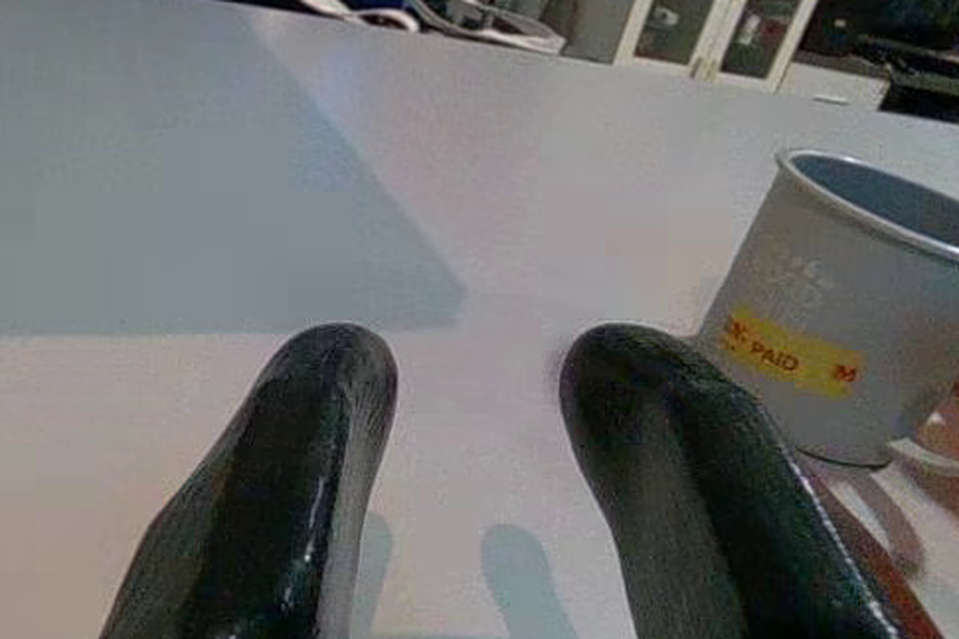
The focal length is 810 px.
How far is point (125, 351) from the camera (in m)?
0.220
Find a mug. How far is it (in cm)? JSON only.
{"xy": [861, 317], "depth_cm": 24.5}
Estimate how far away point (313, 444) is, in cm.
7.3
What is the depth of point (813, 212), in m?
0.247
